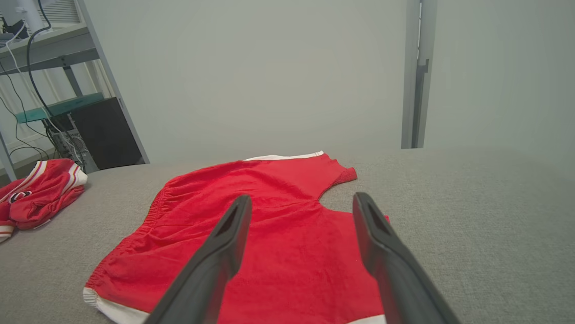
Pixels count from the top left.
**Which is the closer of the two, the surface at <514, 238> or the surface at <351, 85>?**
the surface at <514, 238>

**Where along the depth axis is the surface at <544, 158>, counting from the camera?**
70 centimetres

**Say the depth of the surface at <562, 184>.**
32 centimetres

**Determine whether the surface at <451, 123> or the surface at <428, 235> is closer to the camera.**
the surface at <428, 235>

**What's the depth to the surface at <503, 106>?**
67 centimetres

